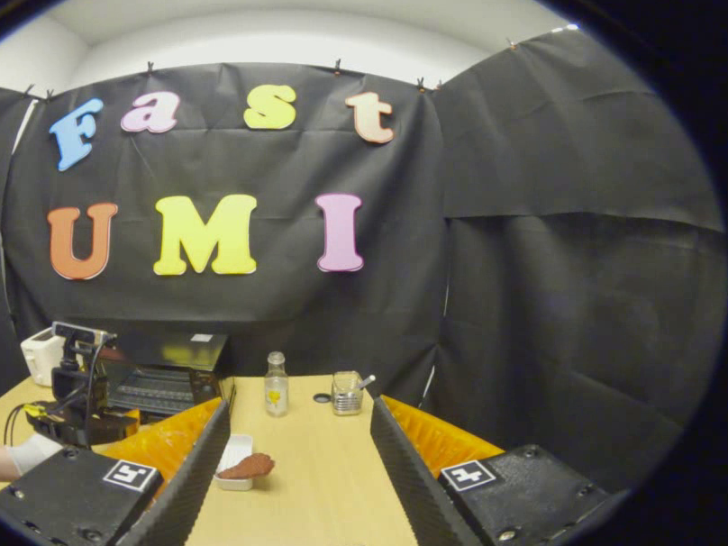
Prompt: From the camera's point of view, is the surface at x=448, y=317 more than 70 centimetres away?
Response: Yes

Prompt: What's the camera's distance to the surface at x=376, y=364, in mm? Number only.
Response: 1035

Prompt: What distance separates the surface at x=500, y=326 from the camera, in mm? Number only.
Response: 827

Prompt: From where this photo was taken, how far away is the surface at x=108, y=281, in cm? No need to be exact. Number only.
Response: 68

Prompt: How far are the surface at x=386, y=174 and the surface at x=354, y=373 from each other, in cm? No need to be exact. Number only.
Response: 76

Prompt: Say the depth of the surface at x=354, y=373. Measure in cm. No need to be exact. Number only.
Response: 76

